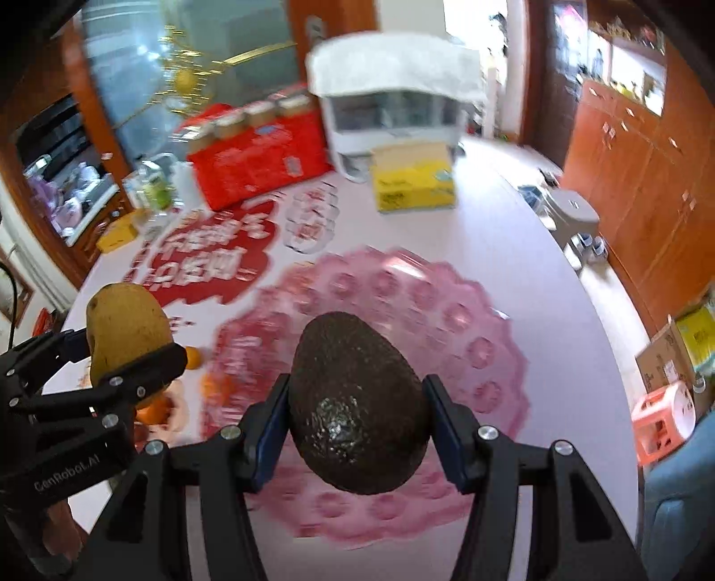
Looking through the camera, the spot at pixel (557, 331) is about 11 inches away.
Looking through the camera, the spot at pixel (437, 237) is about 15 inches away.
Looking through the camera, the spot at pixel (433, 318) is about 11 inches away.
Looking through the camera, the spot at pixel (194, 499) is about 8 inches away.
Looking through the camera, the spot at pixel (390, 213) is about 17 inches away.
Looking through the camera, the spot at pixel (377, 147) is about 16 inches away.
